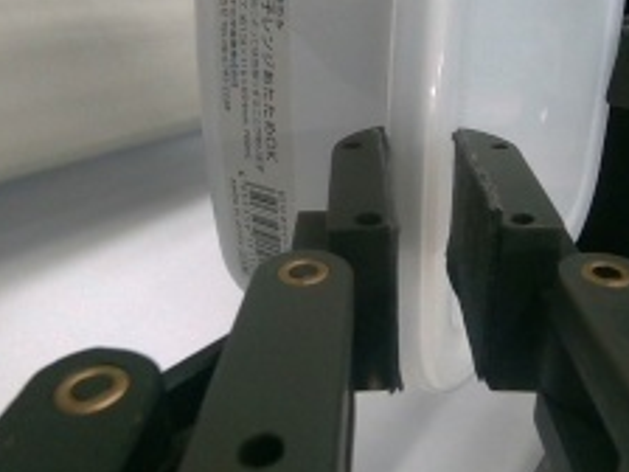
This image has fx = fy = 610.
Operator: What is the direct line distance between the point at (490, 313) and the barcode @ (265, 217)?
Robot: about 99 millimeters
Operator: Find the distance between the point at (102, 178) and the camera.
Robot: about 348 millimeters
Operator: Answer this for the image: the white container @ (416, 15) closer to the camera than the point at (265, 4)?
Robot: yep
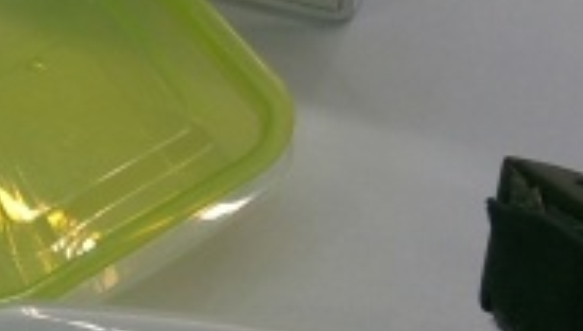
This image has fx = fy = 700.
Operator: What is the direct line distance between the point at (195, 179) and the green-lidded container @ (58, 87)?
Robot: about 57 millimeters
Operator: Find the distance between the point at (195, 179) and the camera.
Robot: about 187 millimeters
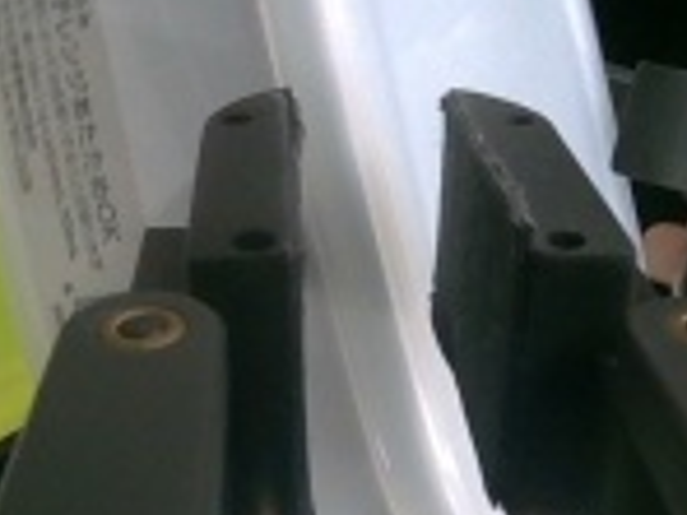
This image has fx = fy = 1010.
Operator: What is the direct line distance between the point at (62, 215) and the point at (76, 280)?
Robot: about 10 millimeters
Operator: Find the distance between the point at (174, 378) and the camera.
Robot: about 68 millimeters
